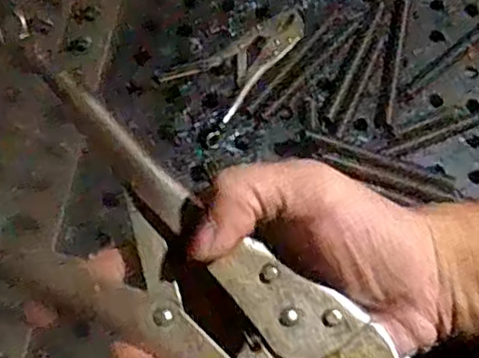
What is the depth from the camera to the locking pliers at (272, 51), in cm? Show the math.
Edges: (159, 82), (300, 11)
Actual size across the line of sight ≈ 21.1 cm
Size in the image = sqrt((300 - 159)^2 + (82 - 11)^2) = 158 px
Focal length ≈ 640 px
Depth = focal length * actual size / size in the image = 640 * 21.1 / 158 = 85.5 cm
